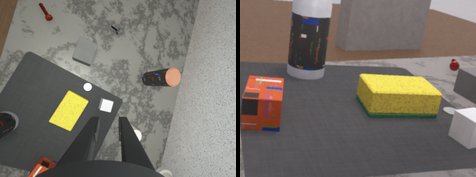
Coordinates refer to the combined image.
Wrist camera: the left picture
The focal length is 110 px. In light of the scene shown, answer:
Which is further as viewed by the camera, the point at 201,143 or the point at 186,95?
the point at 186,95

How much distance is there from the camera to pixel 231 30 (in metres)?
0.454

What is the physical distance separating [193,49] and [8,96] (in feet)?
2.581

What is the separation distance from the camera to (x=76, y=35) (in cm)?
35.5

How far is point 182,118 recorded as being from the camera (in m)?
0.560

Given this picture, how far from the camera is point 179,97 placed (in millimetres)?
604

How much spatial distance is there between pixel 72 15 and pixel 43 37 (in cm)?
10.7

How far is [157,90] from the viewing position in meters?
0.455

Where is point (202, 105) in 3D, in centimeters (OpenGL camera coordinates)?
(36.1, -7.2, -48.5)

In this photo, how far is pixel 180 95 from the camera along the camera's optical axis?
1.970 ft

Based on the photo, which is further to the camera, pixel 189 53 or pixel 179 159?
pixel 189 53

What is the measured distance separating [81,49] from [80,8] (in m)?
0.147

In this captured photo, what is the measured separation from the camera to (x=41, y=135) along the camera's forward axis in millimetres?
336

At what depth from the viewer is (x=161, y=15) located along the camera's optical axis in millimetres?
449

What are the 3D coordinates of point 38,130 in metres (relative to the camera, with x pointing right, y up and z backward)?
(-0.233, -0.123, -0.333)

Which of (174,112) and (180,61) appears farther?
(174,112)

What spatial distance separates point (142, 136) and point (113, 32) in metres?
0.402
